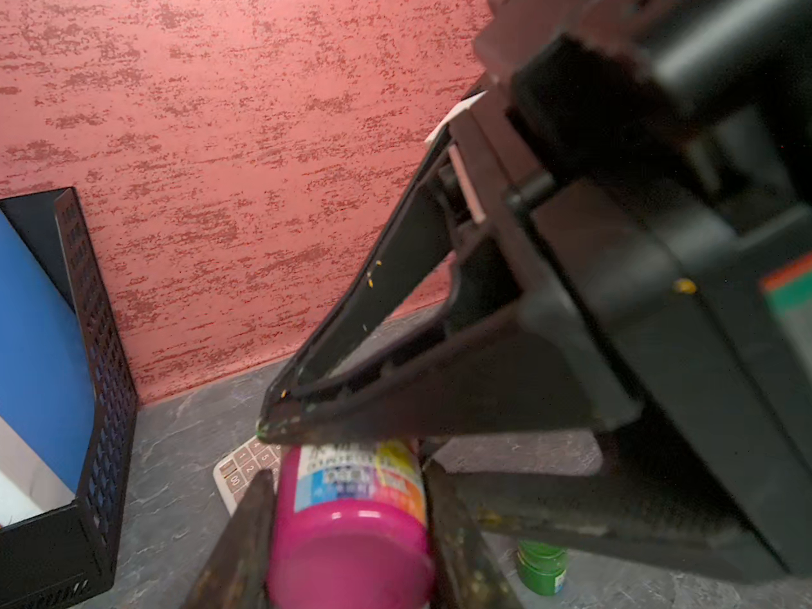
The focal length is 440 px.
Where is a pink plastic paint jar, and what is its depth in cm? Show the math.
Location: (367, 568)
Edges: (273, 535), (426, 535)
Size in the image = 426 − 273 = 153 px
Physical size ≈ 2.5 cm
Depth = focal length × physical size ÷ size in the image = 440 × 2.5 ÷ 153 = 7.2 cm
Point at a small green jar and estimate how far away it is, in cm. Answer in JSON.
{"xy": [539, 559], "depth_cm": 30.9}
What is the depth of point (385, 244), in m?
0.098
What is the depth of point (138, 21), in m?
0.490
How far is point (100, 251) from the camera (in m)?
0.536
